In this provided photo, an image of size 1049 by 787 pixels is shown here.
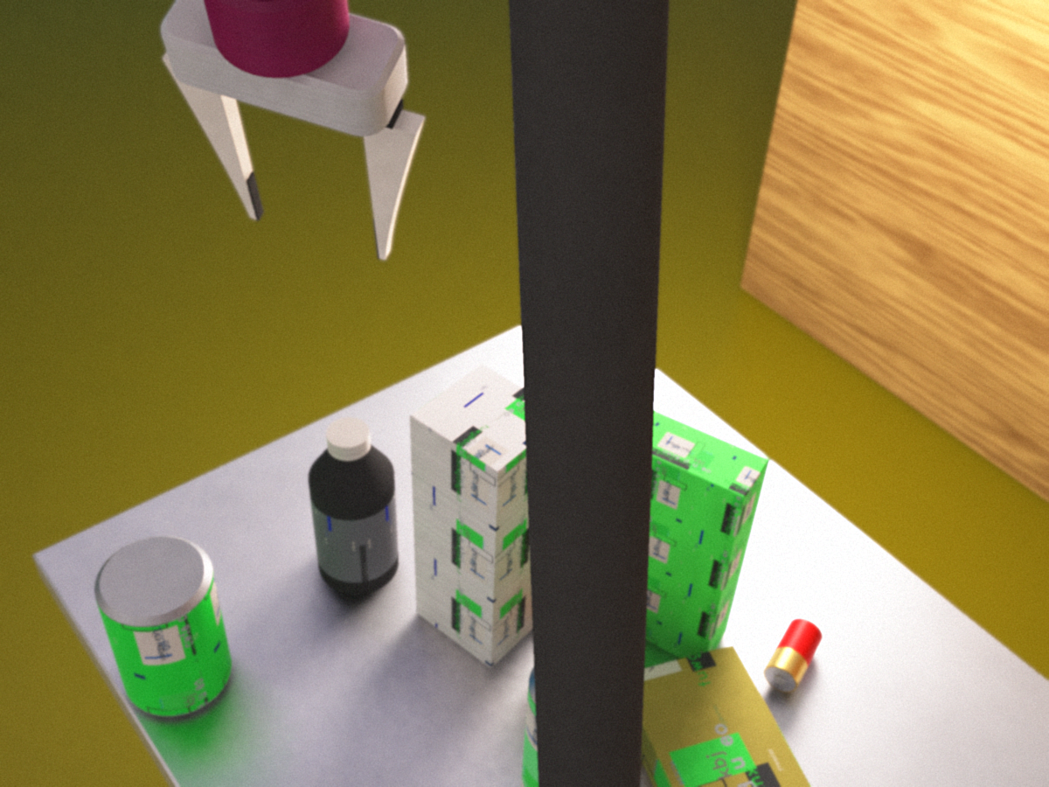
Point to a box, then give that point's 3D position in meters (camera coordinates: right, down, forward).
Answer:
[697, 533], at (0.113, 0.092, 0.793)

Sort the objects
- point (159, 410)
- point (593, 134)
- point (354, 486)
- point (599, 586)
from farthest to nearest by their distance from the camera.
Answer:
point (159, 410), point (354, 486), point (599, 586), point (593, 134)

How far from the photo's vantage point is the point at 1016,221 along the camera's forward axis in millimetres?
1879

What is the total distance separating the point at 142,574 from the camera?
78.0cm

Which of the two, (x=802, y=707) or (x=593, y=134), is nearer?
(x=593, y=134)

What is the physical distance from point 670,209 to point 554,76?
240.0cm

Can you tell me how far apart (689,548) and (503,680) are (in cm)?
17.0

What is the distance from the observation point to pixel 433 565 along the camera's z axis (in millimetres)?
845

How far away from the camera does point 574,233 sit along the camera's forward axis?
1.076 ft

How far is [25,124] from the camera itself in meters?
2.816

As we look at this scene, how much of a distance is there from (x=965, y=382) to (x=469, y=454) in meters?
1.567

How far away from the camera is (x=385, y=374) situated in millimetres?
2227

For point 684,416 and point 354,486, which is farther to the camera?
point 684,416

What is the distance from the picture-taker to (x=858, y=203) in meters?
2.119

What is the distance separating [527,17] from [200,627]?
58.1cm

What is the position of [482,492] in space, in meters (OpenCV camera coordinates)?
(-0.026, 0.062, 0.753)

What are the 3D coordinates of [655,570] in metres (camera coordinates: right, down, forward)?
(0.091, 0.123, 0.838)

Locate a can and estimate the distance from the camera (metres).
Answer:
(164, 624), 0.760 metres

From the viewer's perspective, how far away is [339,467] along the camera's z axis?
841 millimetres
